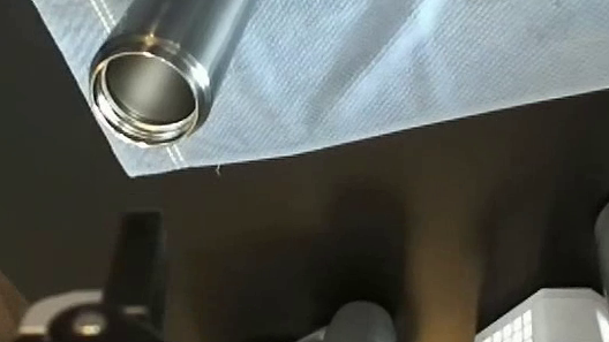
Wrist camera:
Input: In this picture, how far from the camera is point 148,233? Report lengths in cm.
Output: About 14.7 cm
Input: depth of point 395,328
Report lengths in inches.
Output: About 37.2 in
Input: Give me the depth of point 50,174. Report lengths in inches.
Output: About 34.6 in
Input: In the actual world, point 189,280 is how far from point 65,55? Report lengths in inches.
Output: About 11.7 in
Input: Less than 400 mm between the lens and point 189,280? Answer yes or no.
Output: No
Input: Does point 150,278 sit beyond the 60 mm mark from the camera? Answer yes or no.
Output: Yes
